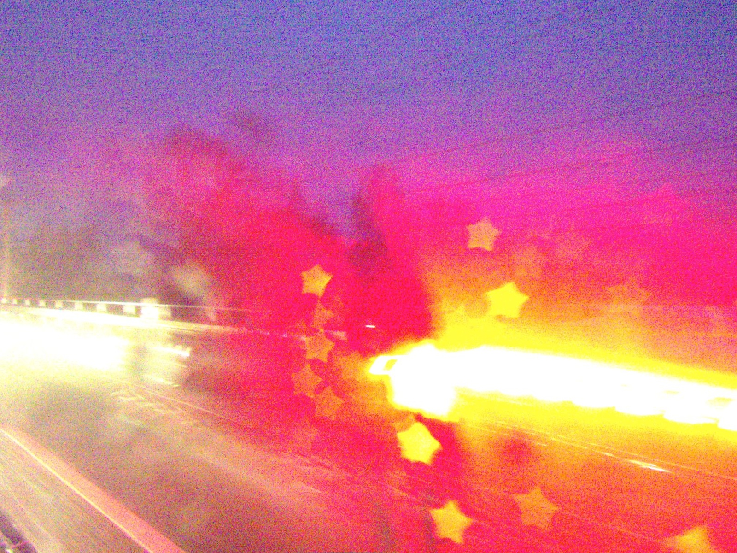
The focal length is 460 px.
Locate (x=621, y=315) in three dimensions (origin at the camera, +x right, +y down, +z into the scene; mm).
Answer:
(1118, 170, 2096)

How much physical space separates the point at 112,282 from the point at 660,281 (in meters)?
77.5

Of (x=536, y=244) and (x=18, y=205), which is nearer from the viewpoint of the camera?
(x=536, y=244)

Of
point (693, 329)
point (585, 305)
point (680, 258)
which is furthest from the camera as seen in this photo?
point (585, 305)

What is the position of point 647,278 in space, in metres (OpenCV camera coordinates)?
(1.23, 0.01, 2.09)

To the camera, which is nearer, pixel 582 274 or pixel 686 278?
pixel 686 278

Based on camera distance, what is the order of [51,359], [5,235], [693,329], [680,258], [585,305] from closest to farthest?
1. [693,329]
2. [680,258]
3. [585,305]
4. [51,359]
5. [5,235]

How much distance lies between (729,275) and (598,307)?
1.95 feet

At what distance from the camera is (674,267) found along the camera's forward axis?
2.09 m

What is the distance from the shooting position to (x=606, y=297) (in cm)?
220

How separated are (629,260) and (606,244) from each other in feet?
0.40

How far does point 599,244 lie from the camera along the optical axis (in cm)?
229

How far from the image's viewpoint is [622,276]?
210 cm

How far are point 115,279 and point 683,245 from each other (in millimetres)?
77778

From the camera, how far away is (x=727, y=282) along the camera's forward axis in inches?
76.5

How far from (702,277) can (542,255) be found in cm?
68

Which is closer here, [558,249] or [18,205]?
[558,249]

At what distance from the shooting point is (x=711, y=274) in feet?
6.47

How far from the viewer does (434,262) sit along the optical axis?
9.78ft

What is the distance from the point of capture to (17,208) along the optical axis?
29.2 meters

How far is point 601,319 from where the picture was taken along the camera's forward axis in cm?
211

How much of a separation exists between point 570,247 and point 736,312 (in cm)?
71

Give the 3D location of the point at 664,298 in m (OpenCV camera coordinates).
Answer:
(1.23, 0.09, 1.98)
